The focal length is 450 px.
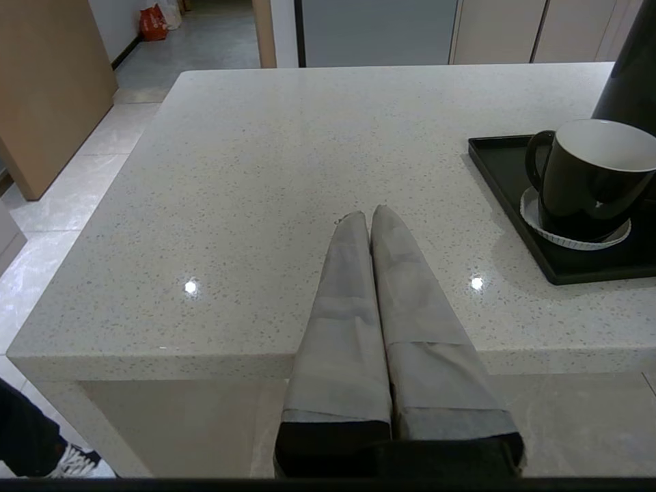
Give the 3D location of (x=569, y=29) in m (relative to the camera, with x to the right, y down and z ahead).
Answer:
(0.955, -0.859, 1.747)

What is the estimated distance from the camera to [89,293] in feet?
1.24

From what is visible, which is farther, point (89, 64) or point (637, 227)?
point (89, 64)

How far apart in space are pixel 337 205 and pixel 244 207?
100mm

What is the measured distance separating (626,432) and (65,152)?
2194 mm

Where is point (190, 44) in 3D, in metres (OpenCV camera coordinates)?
(-0.952, -1.388, 3.054)

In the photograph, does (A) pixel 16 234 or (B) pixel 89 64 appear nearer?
(A) pixel 16 234

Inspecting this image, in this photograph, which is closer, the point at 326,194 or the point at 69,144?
the point at 326,194

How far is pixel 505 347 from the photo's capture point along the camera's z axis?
348mm

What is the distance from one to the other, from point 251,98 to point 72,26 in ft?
6.15

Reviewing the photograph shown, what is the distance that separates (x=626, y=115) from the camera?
43.6cm

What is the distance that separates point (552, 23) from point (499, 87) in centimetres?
134.6

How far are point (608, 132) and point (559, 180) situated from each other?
0.07 metres

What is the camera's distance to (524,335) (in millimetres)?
357

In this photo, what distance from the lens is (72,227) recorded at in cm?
157.5

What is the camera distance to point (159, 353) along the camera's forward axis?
33.7cm

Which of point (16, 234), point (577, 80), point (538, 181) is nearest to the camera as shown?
point (538, 181)

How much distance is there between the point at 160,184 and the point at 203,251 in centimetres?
13.2

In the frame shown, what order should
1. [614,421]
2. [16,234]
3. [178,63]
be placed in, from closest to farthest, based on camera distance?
[614,421], [16,234], [178,63]

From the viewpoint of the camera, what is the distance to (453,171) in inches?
20.92

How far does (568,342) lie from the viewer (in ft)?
1.15

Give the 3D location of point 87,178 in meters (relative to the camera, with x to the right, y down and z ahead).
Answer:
(-0.992, -0.280, 1.818)

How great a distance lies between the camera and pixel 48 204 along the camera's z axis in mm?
1678
